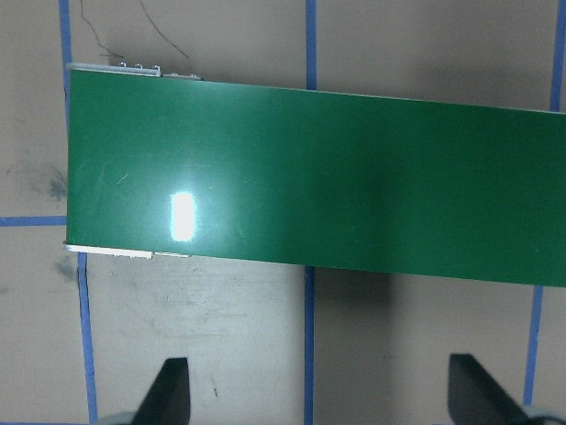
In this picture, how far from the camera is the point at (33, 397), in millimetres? 476 millimetres
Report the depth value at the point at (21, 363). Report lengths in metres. 0.470 metres
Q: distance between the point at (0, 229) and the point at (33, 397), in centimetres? 19.3 centimetres
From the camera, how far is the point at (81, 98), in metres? 0.362 metres
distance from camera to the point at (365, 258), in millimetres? 375 millimetres
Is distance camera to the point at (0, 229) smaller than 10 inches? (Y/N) N
